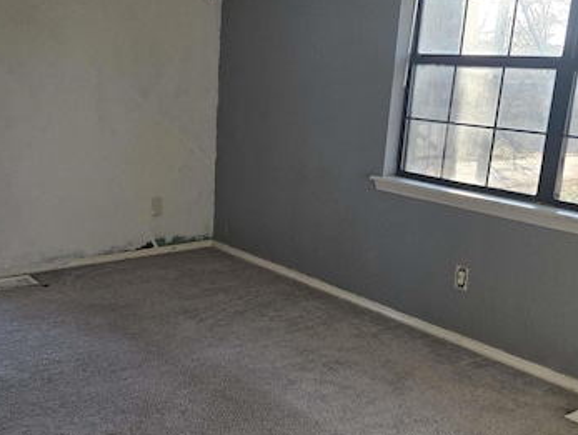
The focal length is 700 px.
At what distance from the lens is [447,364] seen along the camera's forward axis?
3.33 m

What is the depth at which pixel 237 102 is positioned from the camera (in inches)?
190

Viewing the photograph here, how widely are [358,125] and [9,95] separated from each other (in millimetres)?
2036

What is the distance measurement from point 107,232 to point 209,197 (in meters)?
0.84

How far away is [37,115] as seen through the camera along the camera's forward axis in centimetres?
415

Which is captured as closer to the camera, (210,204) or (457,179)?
(457,179)

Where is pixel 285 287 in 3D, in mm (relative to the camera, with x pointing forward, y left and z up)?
(4325, 23, -439)

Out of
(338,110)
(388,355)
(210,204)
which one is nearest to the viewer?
(388,355)

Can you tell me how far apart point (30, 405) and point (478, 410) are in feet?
5.98

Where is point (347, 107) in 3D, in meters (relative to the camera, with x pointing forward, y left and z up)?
(4.07, -0.33, 0.63)

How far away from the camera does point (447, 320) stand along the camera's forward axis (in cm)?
366

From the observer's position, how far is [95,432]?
252cm

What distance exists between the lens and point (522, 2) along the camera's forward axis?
335 centimetres

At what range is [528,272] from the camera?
10.8ft

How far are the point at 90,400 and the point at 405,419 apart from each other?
4.18 ft

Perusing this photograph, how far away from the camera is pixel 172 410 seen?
271cm

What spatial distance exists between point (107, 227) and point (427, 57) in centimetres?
230

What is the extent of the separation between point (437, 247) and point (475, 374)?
0.72m

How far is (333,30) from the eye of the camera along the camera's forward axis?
13.4 feet

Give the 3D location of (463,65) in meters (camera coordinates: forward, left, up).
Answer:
(3.57, -0.86, 0.75)

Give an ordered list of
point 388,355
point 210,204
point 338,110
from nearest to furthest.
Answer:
point 388,355
point 338,110
point 210,204

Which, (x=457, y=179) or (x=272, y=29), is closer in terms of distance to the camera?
(x=457, y=179)

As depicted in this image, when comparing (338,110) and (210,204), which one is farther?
(210,204)
